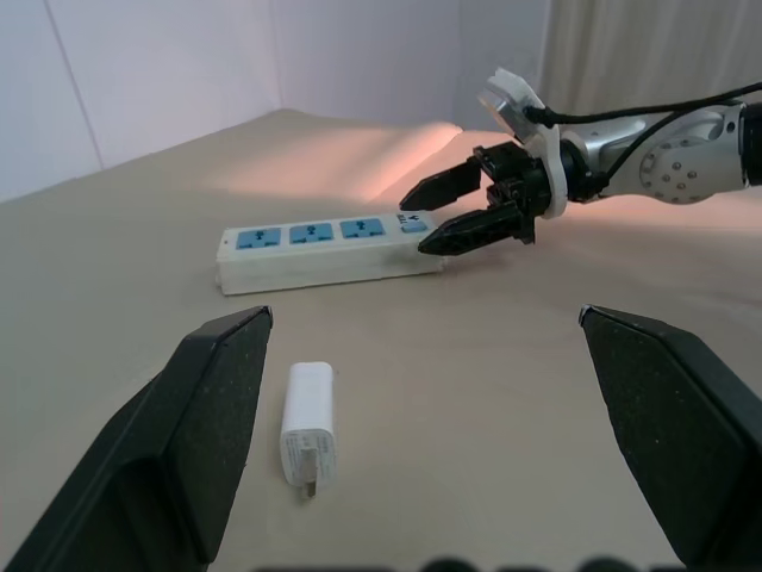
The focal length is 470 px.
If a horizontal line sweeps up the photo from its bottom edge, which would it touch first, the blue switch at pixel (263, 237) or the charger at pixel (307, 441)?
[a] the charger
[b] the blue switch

[a] the charger

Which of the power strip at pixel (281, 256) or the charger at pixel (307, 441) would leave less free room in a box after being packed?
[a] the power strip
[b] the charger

[a] the power strip

